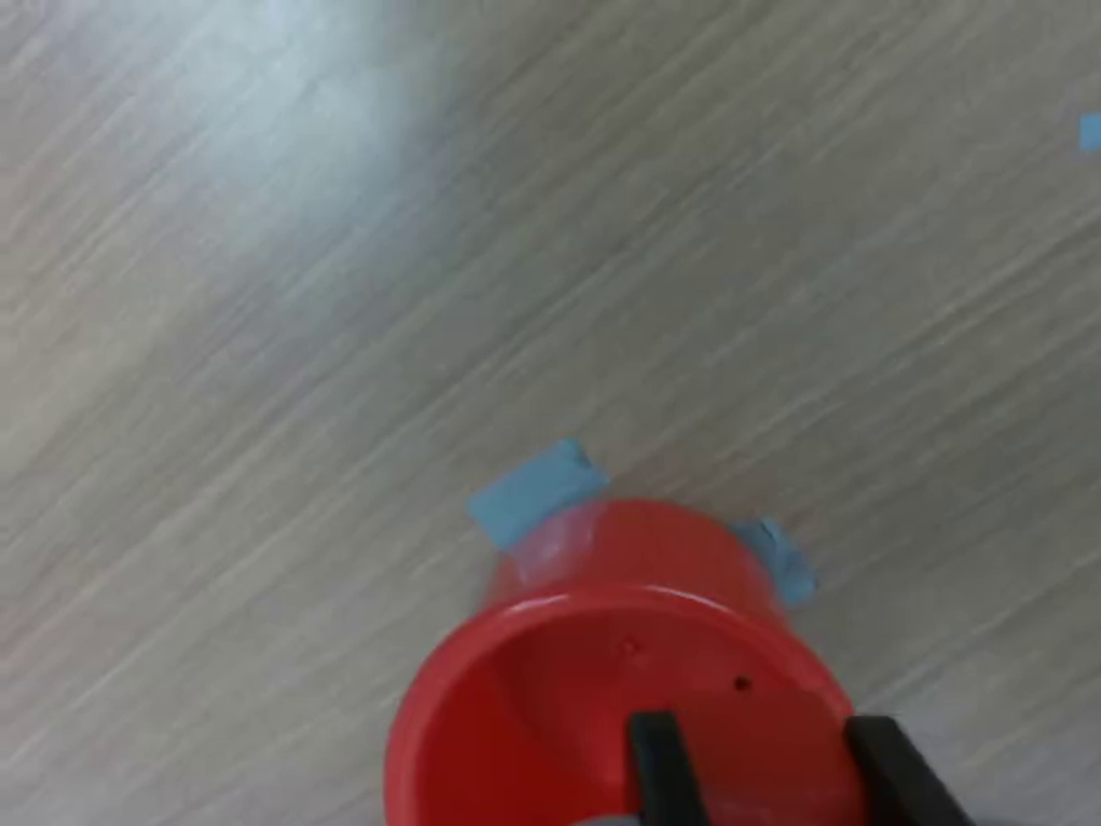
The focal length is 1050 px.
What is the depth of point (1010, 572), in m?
0.26
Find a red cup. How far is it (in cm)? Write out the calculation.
Location: (628, 606)
Opposite edges: (425, 663), (819, 663)
Size in the image = 819 - 425 = 394 px
Actual size ~ 7.4 cm
Depth = focal length * actual size / size in the image = 1050 * 7.4 / 394 = 19.7 cm
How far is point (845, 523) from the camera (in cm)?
26.4
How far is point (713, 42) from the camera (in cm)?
23.8
